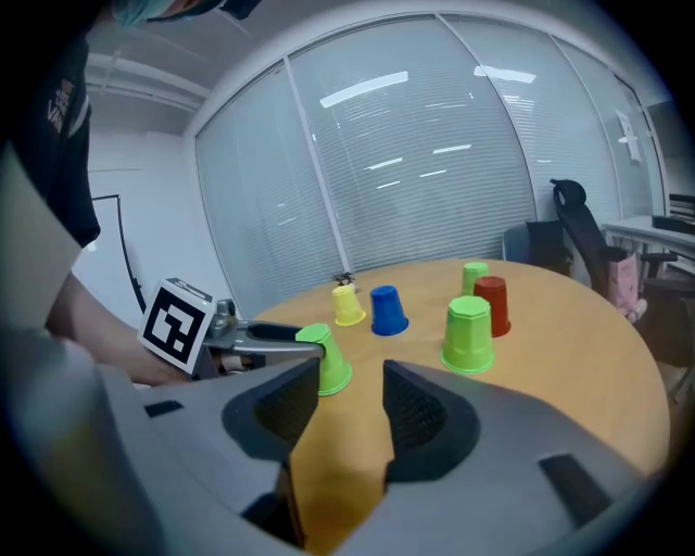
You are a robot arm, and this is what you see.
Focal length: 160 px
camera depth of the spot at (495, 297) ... 18.2 centimetres
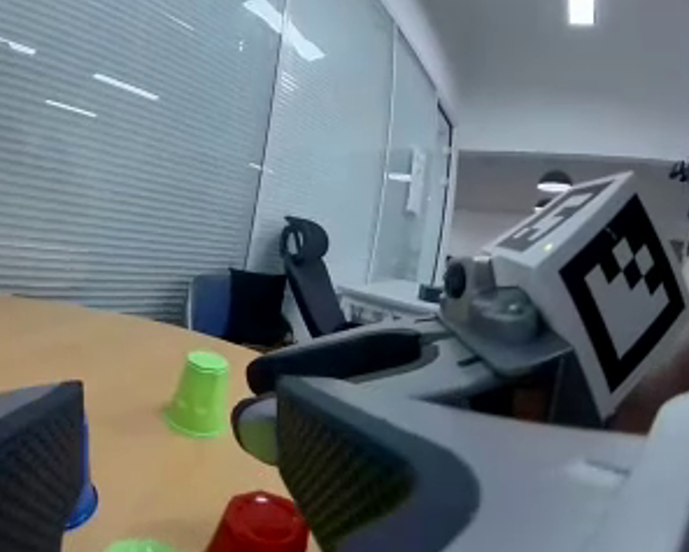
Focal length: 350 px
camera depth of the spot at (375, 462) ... 7.6 centimetres
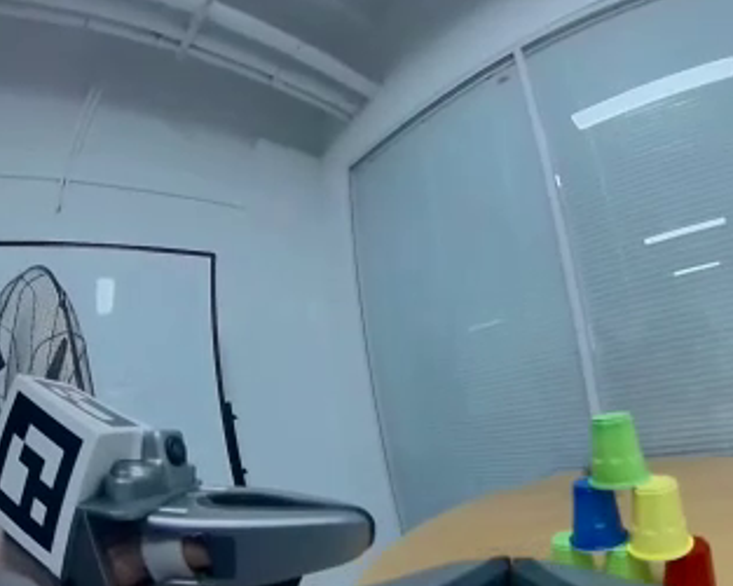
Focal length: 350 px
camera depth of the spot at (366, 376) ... 178.8 centimetres
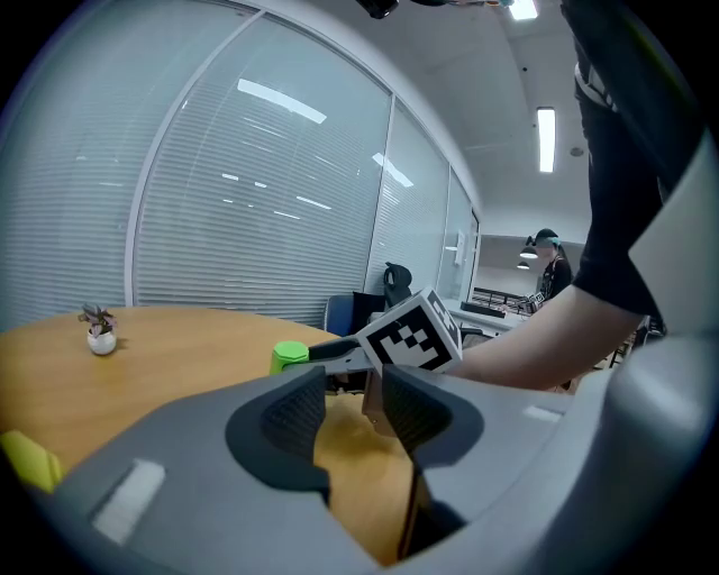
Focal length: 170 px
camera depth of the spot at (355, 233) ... 92.2 centimetres
